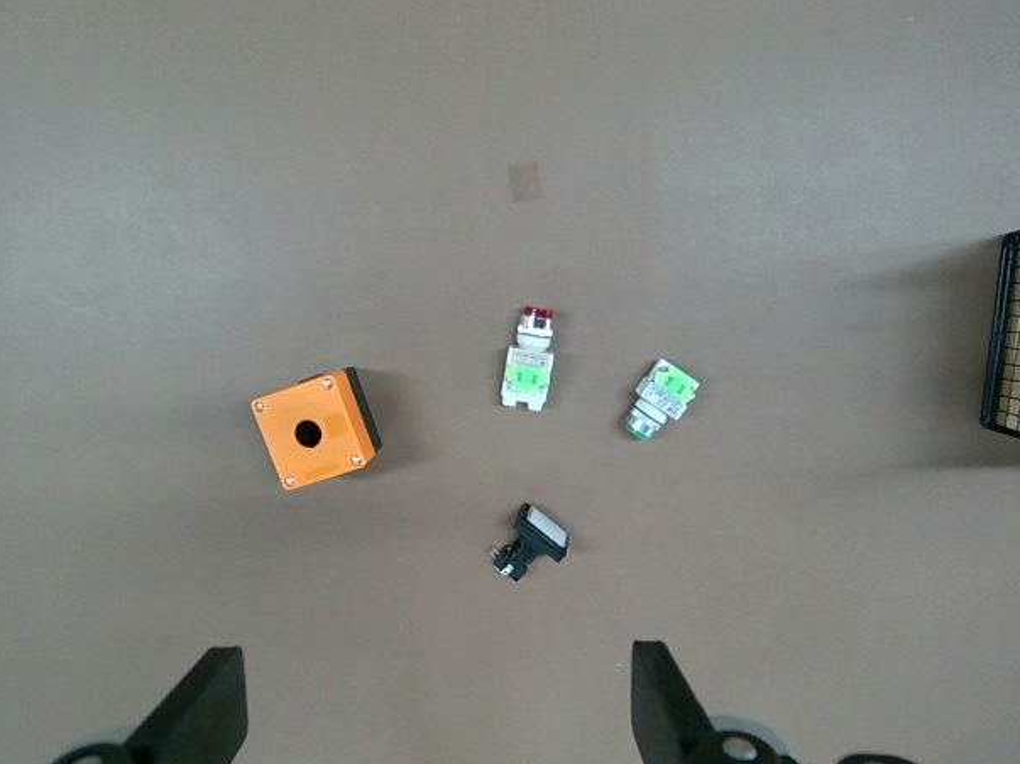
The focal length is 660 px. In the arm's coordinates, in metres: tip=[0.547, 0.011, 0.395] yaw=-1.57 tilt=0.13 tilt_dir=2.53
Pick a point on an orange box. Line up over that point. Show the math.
Orange box: at (318, 430)
Spot straight below the gripper: (505, 397)
Error right in the picture ≈ -0.148 m
Error up in the picture ≈ -0.020 m
Picture right, in the arm's axes = (cos(yaw), sin(yaw)) = (cos(-1.57), sin(-1.57)) = (0.001, -1.000)
Picture up, in the arm's axes = (-sin(yaw), cos(yaw)) = (1.000, 0.001)
Move = error right × picture right + error up × picture up = -0.148 × (0.001, -1.000) + (-0.020) × (1.000, 0.001) = (-0.020, 0.148) m
Target = tip + move = (0.547, 0.011) + (-0.020, 0.148) = (0.527, 0.159) m
Distance to move = √((-0.020)² + 0.148²) = 0.149 m
Lined up already (within 0.02 m)? 0.149 ≥ 0.02, so no
